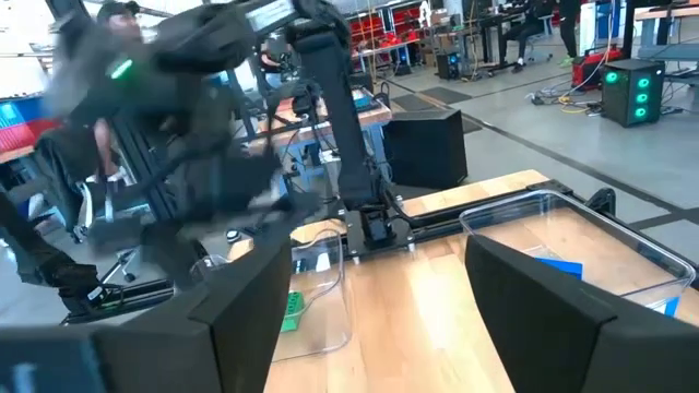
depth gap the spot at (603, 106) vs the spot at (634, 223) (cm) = 151.0
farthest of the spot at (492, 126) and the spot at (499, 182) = spot at (492, 126)
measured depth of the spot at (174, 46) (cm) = 26.7
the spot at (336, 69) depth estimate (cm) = 55.1
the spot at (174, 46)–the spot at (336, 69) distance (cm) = 31.7
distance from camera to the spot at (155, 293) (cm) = 70.7
